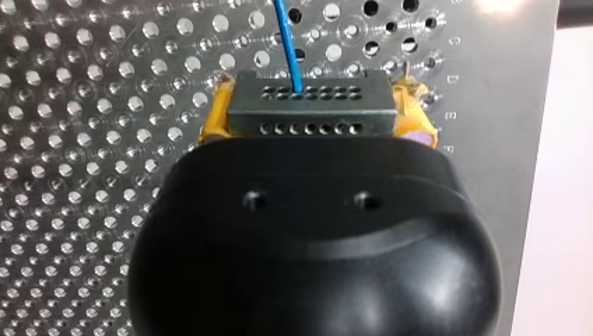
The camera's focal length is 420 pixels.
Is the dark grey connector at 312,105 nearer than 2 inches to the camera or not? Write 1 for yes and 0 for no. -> 0
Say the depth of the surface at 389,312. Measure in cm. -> 6.7 centimetres
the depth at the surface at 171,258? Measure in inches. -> 2.9 inches
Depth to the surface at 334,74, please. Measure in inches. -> 9.3 inches
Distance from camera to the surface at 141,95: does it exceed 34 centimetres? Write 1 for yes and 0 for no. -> 0
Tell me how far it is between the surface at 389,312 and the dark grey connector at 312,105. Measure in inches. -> 2.7 inches
